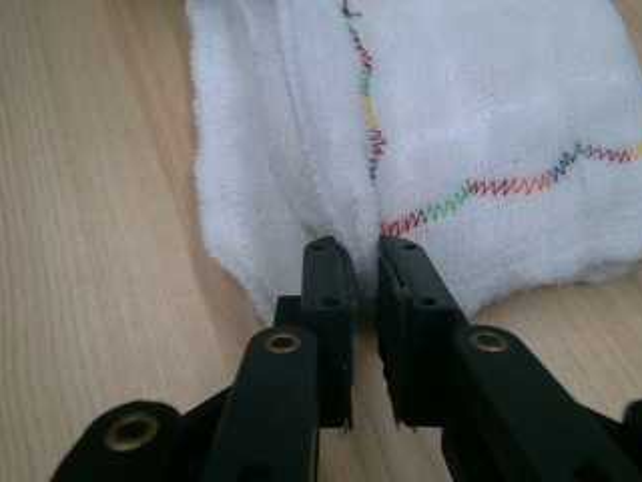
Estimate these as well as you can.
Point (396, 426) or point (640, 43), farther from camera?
point (640, 43)
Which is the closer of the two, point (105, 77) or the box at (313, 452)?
box not found
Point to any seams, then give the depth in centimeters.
(524, 181), 11.8 cm
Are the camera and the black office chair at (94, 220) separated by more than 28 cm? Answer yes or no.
not in frame
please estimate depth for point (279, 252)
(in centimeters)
about 10.9 cm
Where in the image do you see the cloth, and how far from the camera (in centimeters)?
(504, 121), 12.3 cm
